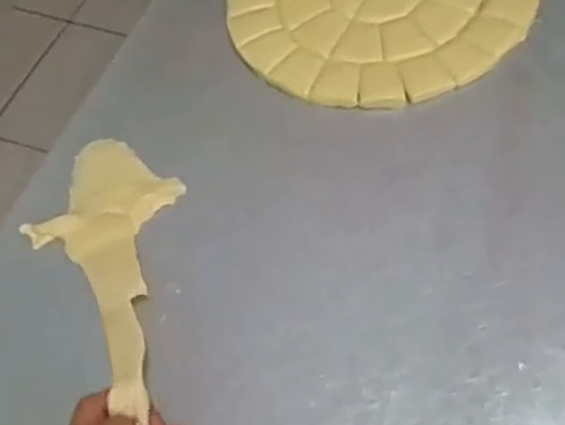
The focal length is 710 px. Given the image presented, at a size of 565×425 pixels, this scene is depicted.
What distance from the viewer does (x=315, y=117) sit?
681 millimetres

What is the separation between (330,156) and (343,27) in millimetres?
154

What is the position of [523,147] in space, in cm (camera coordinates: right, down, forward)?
(22.2, -6.0, 63.5)

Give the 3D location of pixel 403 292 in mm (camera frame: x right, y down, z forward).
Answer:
(103, 67, 594)

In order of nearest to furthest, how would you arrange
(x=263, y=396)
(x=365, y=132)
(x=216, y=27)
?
(x=263, y=396) < (x=365, y=132) < (x=216, y=27)

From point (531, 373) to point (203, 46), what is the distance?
44.5 cm

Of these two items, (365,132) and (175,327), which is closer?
(175,327)

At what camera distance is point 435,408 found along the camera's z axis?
534 mm

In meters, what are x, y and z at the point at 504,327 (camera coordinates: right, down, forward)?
(0.179, 0.092, 0.557)

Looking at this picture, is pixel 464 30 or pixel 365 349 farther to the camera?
pixel 464 30

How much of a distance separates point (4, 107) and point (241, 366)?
5.385 feet

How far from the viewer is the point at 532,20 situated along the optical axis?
70.0 cm

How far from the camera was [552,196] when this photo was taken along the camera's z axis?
0.608 m

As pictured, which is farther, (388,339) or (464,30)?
(464,30)

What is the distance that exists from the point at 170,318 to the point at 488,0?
0.451 metres

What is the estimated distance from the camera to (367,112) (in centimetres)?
67.1

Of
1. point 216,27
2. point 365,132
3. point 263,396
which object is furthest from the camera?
point 216,27

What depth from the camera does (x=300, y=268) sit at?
61.7 centimetres

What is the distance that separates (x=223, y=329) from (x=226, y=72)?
266 millimetres

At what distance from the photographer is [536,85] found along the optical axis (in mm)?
660

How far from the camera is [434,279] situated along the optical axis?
0.592m

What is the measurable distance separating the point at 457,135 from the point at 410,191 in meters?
0.073

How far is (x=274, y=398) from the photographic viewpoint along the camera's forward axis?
1.799 ft
